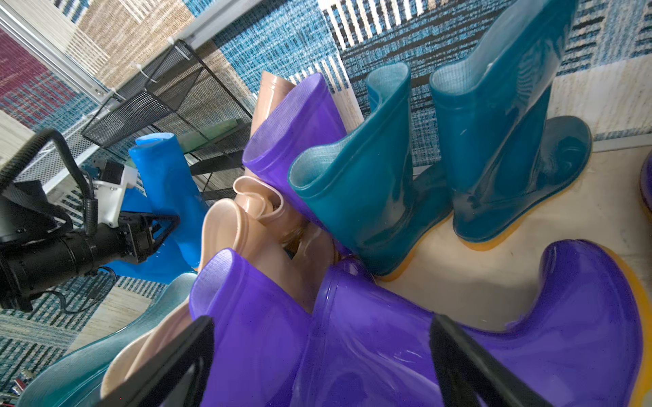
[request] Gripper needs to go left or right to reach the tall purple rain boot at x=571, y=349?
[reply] That's right.
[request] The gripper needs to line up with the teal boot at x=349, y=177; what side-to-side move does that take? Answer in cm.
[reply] Something like 2.4 cm right.
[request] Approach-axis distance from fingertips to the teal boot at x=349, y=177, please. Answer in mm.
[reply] 134 mm from the fingertips.
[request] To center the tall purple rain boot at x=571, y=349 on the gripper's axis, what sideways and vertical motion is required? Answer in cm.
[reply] The in-plane displacement from the gripper axis to the tall purple rain boot at x=571, y=349 amounts to 21.1 cm right and 10.4 cm down.
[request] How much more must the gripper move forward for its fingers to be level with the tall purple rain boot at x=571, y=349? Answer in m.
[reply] The tall purple rain boot at x=571, y=349 is 0.060 m ahead.
